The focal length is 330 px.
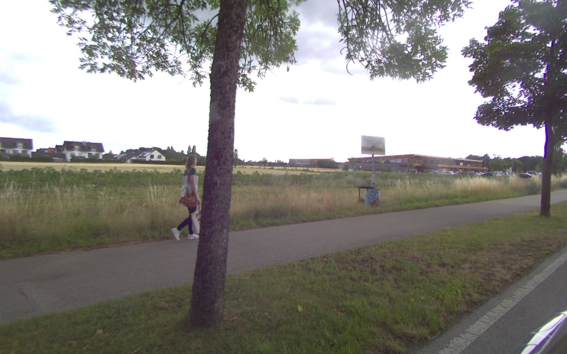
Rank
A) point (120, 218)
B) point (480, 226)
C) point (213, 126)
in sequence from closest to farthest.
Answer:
point (213, 126) → point (120, 218) → point (480, 226)

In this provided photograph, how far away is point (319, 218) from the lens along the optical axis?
9.74m

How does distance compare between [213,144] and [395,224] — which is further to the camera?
[395,224]

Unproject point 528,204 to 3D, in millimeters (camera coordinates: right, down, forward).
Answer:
(10891, 1176, 14872)

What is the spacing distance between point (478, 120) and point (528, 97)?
2193 millimetres

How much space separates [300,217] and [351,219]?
5.03 ft

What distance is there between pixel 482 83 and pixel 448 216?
13.7 ft

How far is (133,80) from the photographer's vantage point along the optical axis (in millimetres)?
5343

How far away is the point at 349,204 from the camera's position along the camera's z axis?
1150 cm

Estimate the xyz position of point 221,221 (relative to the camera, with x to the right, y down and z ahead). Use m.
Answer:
(-1.57, 1.08, 8.25)

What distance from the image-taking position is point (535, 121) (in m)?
9.94

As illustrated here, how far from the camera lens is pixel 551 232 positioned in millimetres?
7648

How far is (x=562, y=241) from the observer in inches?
274

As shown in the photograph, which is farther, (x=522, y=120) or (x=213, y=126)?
(x=522, y=120)

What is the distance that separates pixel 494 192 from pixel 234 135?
834 inches

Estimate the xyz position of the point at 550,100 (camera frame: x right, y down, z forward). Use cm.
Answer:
(761, -211, 947)

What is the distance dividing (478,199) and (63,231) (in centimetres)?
1759

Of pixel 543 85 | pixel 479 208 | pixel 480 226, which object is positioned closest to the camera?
pixel 480 226

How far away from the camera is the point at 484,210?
12.4 metres

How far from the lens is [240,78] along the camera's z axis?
2930 millimetres

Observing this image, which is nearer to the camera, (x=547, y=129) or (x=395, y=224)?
(x=395, y=224)

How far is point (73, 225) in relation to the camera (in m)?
6.60

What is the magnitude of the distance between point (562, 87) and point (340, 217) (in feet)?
22.4
